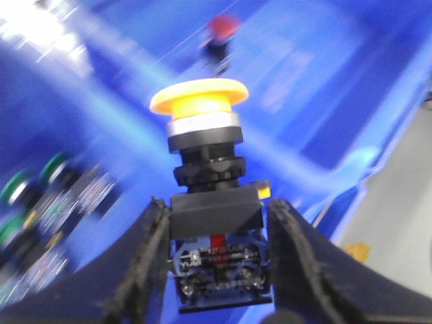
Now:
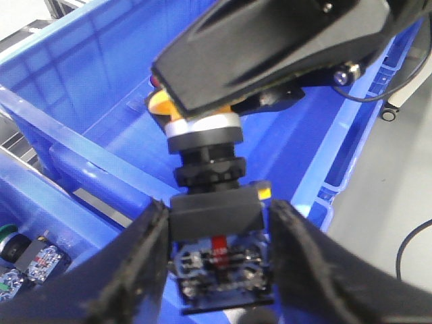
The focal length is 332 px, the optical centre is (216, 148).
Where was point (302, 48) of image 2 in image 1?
out of view
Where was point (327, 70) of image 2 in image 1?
moved
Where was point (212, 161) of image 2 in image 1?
moved
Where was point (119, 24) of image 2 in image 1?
out of view
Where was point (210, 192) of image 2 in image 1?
moved
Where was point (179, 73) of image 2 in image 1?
moved
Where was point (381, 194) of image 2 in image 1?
[414, 182]
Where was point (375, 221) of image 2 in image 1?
[404, 208]
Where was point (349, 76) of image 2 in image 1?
moved
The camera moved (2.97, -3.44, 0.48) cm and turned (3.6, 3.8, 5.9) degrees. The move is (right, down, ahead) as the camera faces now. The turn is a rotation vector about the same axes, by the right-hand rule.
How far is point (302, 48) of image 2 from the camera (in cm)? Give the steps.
Match in image 1: out of view, so can't triangulate
Depth by eye ≈ 12.2 cm
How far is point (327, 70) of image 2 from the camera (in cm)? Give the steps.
Match in image 1: it moved, so can't triangulate
Depth by eye ≈ 13.3 cm
